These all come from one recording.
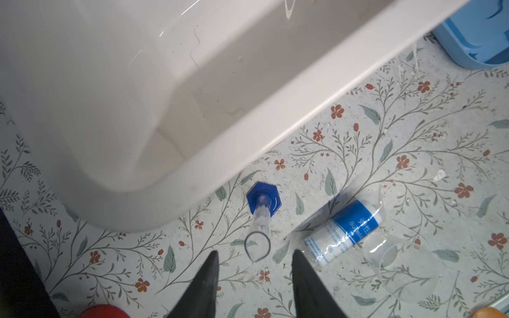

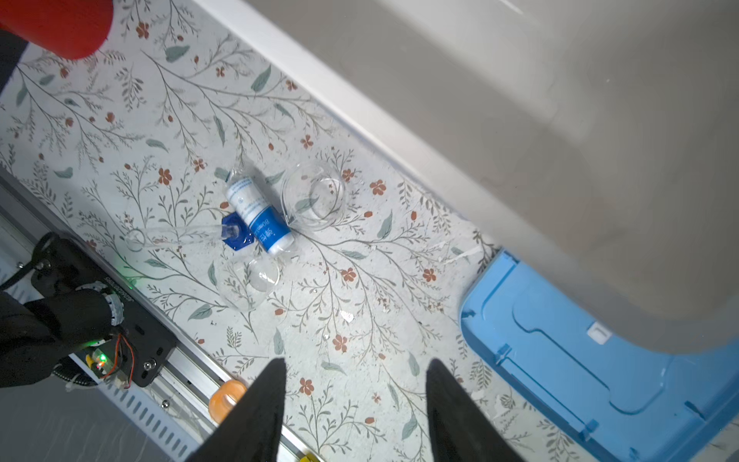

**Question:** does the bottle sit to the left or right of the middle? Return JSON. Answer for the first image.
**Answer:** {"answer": "right"}

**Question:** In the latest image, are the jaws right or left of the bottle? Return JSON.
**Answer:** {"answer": "right"}

